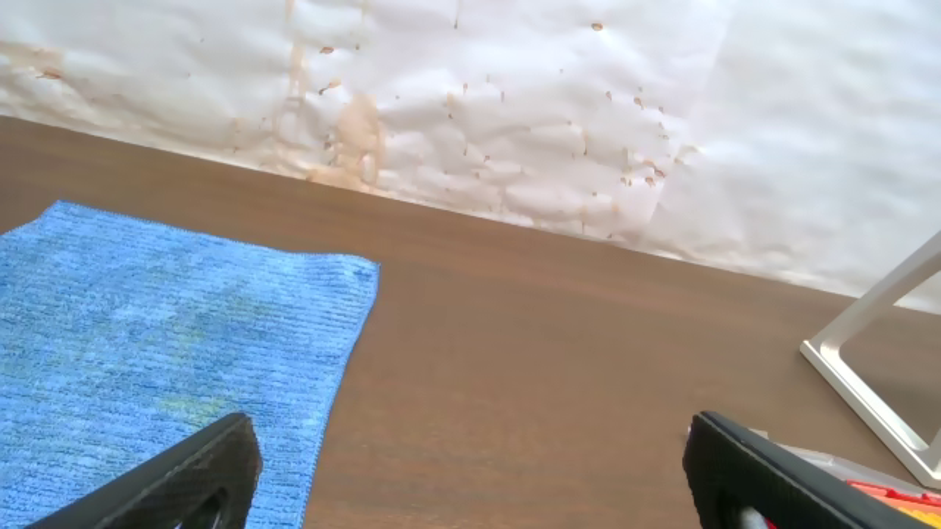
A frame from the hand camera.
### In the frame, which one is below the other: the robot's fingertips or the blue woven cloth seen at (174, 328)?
the robot's fingertips

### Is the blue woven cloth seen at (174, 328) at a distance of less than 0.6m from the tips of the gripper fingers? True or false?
true

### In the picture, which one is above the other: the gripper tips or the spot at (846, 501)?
the gripper tips

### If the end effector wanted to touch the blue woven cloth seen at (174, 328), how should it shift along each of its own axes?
left 0.215m, down 0.114m, forward 0.195m

